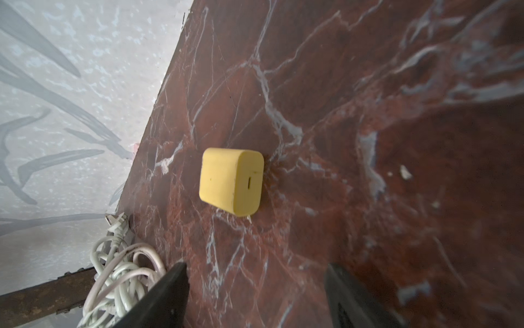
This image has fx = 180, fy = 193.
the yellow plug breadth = 4.8 centimeters
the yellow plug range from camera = 12.2 centimeters
